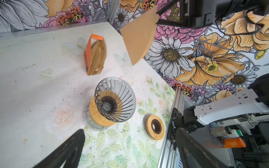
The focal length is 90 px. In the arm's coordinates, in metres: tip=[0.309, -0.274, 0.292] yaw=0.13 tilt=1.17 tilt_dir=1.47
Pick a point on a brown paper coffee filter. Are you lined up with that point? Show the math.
Brown paper coffee filter: pixel (138, 39)
Where the gripper would land if it went straight down: (87, 150)
Gap right in the image ≈ 0.033 m
Gap up in the image ≈ 0.207 m
Image right, in the arm's axes = (cos(yaw), sin(yaw)) = (cos(0.13), sin(0.13)) = (0.992, 0.130)
Image up, in the arm's axes = (-sin(yaw), cos(yaw)) = (-0.130, 0.992)
Move = gap right × image right + gap up × image up = 0.033 × (0.992, 0.130) + 0.207 × (-0.130, 0.992) = (0.006, 0.210) m
New position = tip + move = (0.309, -0.274) + (0.006, 0.210) = (0.315, -0.064) m
Distance to move = √(0.006² + 0.210²) = 0.210 m
Lined up (within 0.02 m)? 0.210 ≥ 0.02, so no
